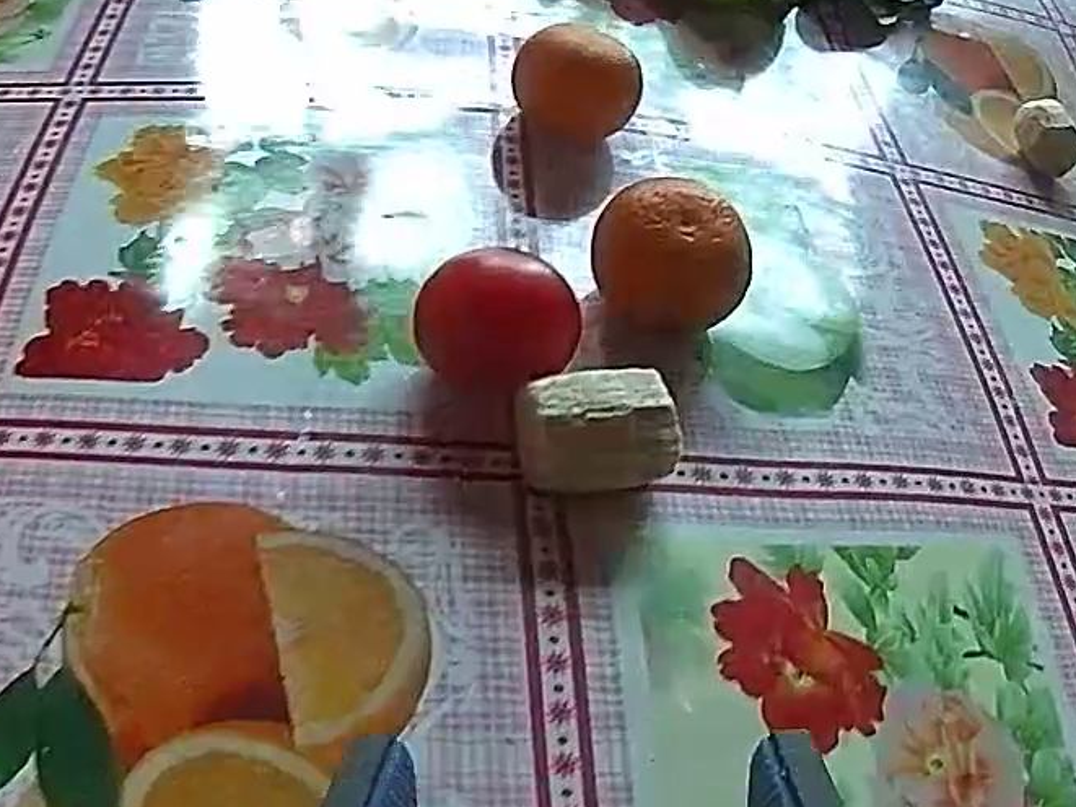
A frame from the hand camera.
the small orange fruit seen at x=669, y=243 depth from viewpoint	20.7 cm.
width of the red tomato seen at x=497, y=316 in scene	3.3 cm.
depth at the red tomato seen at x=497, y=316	18.8 cm.
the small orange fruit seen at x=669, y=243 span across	3.5 cm.
